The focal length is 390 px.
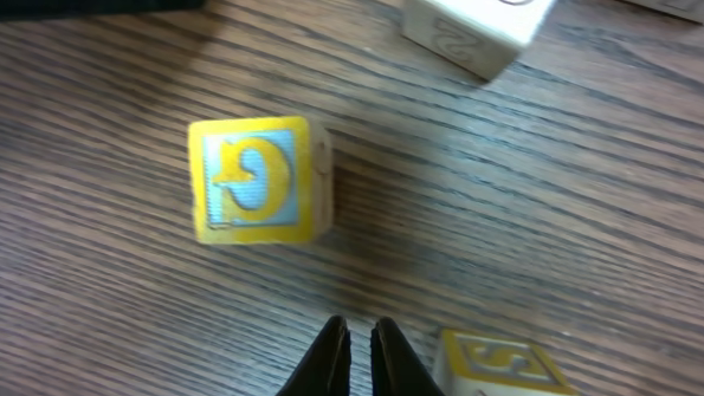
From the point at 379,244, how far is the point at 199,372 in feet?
0.24

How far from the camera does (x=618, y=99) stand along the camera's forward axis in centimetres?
10.9

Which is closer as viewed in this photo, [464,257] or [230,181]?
[230,181]

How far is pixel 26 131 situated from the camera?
0.426 feet

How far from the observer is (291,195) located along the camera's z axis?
90 mm

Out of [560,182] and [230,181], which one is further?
[560,182]

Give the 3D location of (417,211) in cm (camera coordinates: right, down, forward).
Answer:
(2.0, 0.4, 11.7)

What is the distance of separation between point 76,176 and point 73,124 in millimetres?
17

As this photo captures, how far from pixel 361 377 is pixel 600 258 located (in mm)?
82

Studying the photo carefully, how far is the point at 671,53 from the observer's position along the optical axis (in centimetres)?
10.7

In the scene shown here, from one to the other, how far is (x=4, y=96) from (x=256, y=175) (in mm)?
106

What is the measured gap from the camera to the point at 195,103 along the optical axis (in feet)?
0.40

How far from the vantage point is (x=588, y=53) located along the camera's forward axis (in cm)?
10.9

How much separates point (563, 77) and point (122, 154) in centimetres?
14.0

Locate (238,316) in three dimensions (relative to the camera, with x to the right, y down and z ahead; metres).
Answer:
(-0.037, 0.038, 0.125)

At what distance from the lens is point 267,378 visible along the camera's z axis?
0.411 ft

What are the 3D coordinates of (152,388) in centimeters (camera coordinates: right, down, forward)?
(-6.8, 6.4, 13.0)

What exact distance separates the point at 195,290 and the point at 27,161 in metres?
0.07

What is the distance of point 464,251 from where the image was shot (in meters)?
0.12

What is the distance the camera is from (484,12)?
0.273 ft
